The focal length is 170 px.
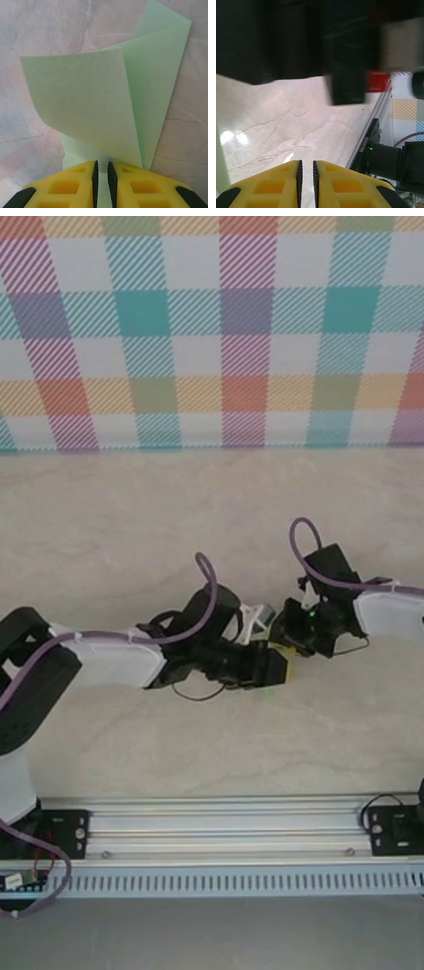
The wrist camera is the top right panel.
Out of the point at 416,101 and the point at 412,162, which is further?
the point at 416,101

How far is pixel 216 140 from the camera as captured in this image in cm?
10.1

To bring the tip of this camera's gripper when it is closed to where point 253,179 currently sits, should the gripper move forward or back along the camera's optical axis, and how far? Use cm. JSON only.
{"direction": "back", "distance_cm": 2.6}

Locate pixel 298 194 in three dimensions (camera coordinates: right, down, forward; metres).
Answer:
(-0.009, 0.037, 0.069)

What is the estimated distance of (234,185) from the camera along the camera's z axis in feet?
0.203

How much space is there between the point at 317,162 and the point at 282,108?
7.8 cm

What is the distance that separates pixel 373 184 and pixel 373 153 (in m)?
0.294

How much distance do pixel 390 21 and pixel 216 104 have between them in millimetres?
103

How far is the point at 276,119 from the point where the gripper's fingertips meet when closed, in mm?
64

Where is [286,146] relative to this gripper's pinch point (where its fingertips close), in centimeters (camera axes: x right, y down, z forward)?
(-2.5, 0.5, 6.5)

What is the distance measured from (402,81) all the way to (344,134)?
1.297 ft

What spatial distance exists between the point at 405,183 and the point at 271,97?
0.910ft

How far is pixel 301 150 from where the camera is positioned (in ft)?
0.585

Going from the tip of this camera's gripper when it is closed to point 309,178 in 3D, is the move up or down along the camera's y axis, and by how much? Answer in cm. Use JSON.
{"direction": "down", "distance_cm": 5.0}

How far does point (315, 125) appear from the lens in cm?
19.9

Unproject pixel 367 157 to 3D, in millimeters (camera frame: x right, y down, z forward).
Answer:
(93, 105, 339)

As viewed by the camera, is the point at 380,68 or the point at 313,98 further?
the point at 313,98

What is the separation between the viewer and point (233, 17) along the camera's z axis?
41mm

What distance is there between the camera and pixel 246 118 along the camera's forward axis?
119mm

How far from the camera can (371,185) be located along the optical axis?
0.064 metres

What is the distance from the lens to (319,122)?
0.675 ft

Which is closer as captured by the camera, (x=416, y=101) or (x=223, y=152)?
(x=223, y=152)

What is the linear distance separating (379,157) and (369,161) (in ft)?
0.067

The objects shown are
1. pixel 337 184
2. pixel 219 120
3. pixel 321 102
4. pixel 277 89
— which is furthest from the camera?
pixel 321 102

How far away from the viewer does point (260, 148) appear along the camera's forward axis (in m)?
0.131

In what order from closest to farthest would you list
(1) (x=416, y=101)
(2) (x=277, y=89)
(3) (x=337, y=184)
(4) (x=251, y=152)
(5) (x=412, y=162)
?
(3) (x=337, y=184) < (4) (x=251, y=152) < (2) (x=277, y=89) < (5) (x=412, y=162) < (1) (x=416, y=101)

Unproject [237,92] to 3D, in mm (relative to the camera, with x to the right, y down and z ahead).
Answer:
(-56, -8, 112)
